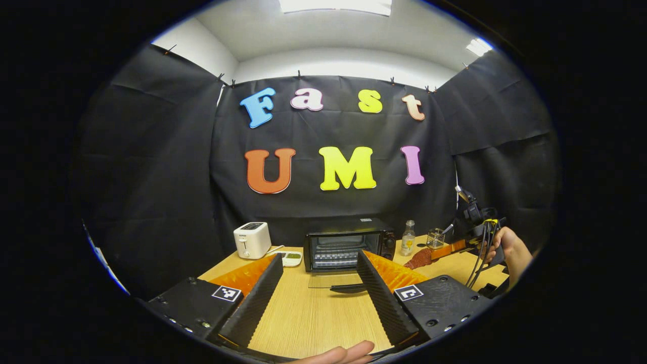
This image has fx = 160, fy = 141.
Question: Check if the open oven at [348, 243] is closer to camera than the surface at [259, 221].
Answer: Yes

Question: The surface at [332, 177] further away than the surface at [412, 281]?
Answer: Yes

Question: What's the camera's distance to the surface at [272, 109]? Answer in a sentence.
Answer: That's 935mm.

